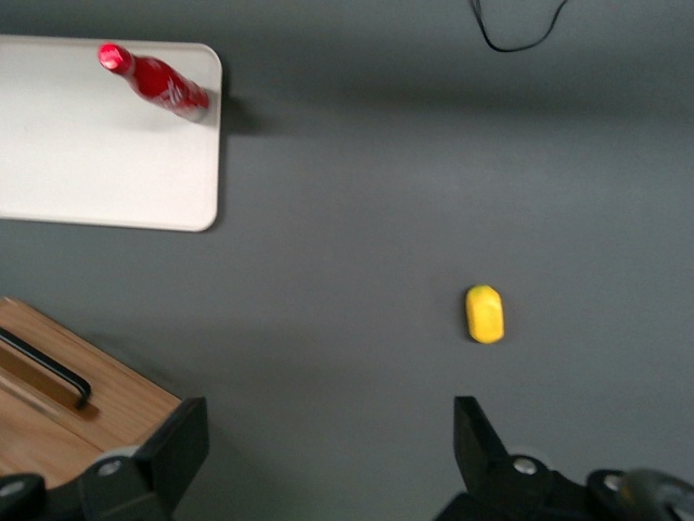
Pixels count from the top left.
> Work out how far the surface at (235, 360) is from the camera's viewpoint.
about 0.644 m
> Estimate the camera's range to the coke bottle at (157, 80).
about 0.483 m
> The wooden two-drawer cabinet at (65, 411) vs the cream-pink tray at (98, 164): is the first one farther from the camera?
no
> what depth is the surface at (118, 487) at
about 0.089 m
